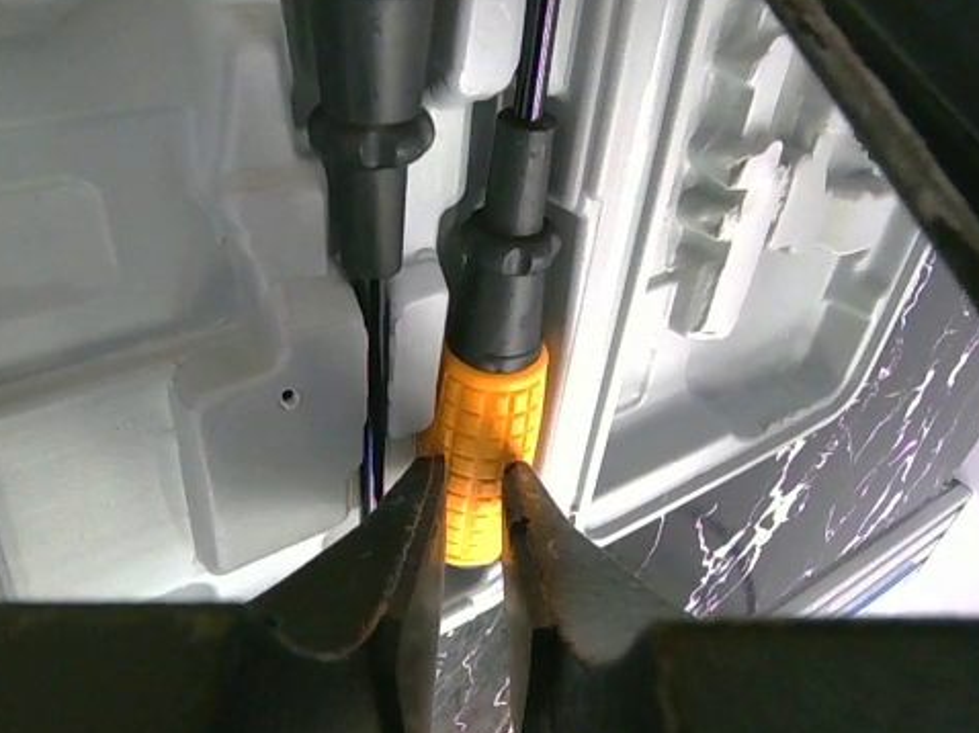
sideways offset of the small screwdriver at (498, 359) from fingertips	Right by 0.005 m.
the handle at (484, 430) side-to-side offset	Right by 0.003 m.
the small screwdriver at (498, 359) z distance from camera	0.133 m.
